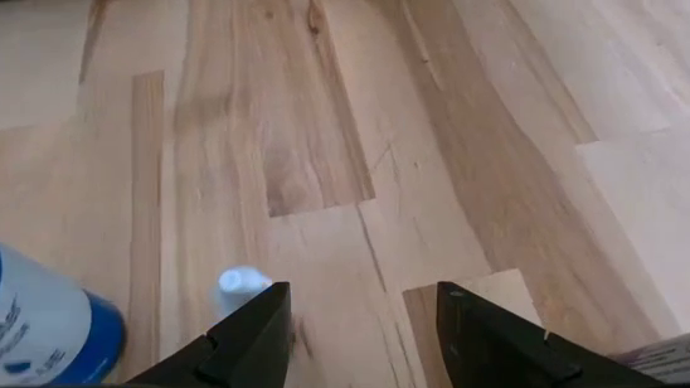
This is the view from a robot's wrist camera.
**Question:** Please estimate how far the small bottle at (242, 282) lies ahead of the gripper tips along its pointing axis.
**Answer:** 1.3 inches

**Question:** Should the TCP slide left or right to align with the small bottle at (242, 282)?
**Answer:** left

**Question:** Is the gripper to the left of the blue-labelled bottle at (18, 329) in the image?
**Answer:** no

